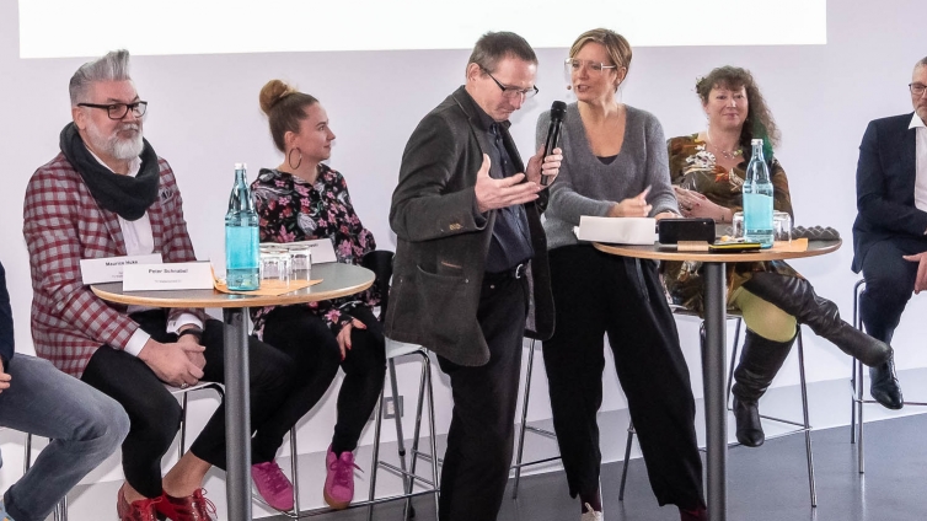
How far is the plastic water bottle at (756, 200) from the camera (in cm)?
309.0
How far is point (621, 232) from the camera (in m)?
3.061
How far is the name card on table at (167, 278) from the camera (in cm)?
275.6
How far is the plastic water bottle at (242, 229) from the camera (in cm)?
276.4
